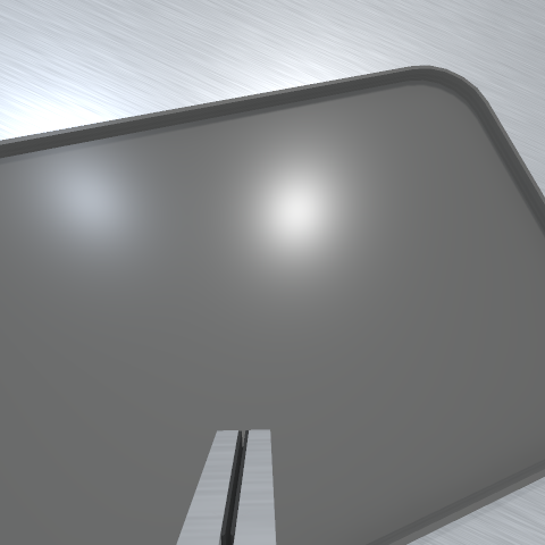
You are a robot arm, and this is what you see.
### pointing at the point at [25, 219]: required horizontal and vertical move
10.3 centimetres to the left and 3.9 centimetres up, roughly.

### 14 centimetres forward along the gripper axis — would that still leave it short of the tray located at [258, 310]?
No.

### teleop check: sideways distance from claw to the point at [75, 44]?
Probably 10.2 centimetres to the left.

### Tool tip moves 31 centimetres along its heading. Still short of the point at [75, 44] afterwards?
No.

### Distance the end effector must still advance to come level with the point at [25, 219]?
The point at [25, 219]: 9.8 centimetres.

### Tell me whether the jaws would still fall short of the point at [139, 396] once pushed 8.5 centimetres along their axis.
No.

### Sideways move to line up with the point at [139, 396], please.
My estimate is 4.8 centimetres to the left.

